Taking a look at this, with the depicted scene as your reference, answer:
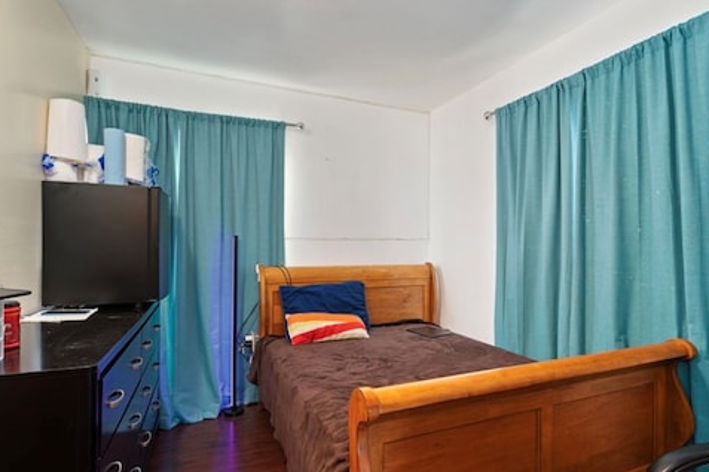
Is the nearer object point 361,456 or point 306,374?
point 361,456

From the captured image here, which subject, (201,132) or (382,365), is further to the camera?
(201,132)

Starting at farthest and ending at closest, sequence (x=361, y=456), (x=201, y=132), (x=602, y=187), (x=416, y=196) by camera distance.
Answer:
(x=416, y=196), (x=201, y=132), (x=602, y=187), (x=361, y=456)

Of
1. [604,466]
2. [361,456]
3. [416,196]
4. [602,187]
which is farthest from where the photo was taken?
[416,196]

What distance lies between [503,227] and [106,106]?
2820 mm

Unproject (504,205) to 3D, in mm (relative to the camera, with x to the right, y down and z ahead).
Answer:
(1075, -217, 2733)

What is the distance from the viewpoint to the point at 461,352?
2.52 m

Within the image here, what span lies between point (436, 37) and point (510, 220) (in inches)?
50.3

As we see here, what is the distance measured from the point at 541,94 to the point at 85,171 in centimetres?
270

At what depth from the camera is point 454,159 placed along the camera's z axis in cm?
345

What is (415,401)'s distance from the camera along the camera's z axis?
1.17 metres

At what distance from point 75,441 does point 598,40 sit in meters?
2.79

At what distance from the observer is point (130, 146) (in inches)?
98.4

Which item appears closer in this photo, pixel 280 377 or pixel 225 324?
pixel 280 377

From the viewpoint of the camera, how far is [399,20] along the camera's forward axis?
2.24 metres

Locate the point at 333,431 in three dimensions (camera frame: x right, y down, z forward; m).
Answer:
(-0.07, 0.75, 1.56)

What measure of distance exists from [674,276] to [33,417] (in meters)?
2.29

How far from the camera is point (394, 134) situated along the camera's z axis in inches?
147

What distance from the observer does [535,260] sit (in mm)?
2444

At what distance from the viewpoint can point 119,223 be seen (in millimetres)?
2256

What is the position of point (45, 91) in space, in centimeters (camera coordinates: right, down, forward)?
(-153, -73, 218)

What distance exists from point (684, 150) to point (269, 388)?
2600 mm

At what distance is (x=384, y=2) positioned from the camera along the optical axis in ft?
6.80
